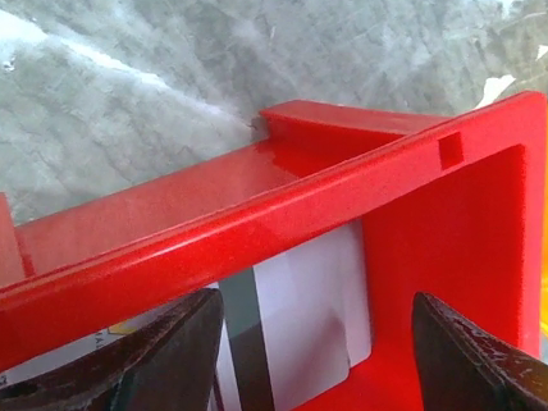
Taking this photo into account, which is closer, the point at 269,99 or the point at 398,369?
the point at 269,99

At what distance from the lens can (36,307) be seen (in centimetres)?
7.7

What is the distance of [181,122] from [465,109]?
127 mm

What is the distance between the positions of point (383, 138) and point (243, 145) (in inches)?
2.40

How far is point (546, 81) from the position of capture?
0.239 metres

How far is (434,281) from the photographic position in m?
0.162

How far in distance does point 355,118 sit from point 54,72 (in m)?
0.080

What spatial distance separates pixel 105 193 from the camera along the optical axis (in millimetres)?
150

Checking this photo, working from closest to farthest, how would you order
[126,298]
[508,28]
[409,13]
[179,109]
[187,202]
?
[126,298], [187,202], [179,109], [409,13], [508,28]

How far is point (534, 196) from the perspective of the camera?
12.4 centimetres

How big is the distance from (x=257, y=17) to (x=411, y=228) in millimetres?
83

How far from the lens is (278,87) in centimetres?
17.0

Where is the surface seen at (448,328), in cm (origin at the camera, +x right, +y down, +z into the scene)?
(4.1, 2.9, 11.4)

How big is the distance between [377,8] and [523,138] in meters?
0.088

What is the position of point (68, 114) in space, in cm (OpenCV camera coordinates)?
(-5.5, -2.4, 14.1)

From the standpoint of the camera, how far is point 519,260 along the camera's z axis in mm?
130

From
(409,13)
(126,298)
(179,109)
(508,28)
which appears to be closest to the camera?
(126,298)

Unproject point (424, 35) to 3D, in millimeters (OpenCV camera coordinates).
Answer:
(59, -66, 195)

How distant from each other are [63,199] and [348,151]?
0.263ft

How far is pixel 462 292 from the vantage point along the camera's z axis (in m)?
0.153

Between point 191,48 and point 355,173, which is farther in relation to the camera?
point 191,48

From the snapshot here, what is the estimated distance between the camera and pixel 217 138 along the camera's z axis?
6.42 inches
